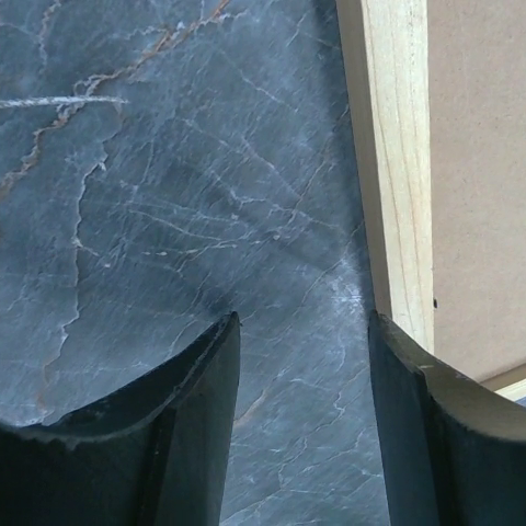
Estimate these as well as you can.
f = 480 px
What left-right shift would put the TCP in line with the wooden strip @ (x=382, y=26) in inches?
Right by 0.7 in.

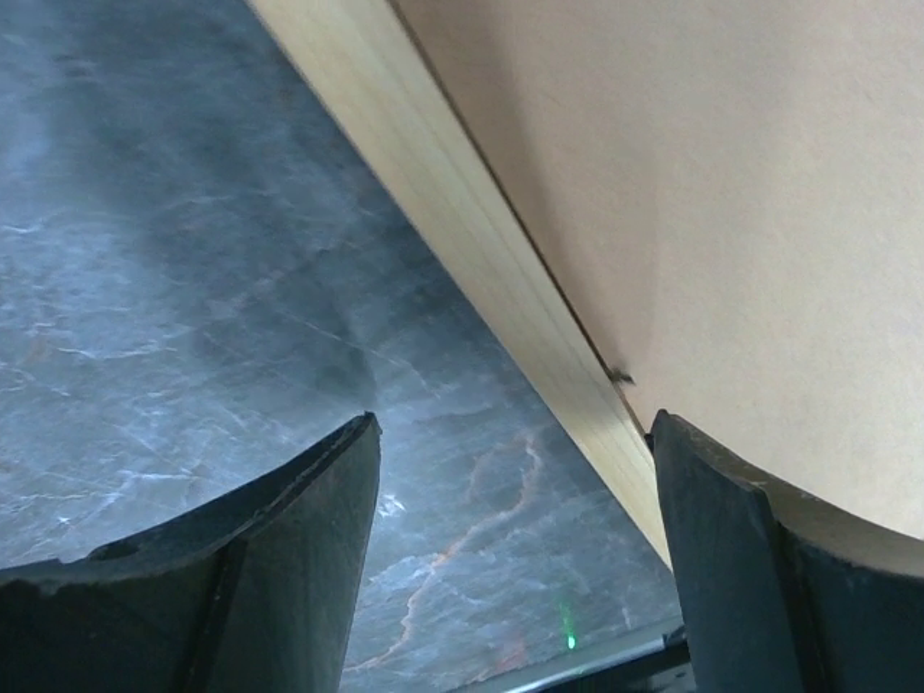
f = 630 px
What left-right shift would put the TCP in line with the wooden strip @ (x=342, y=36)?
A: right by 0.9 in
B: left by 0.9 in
B

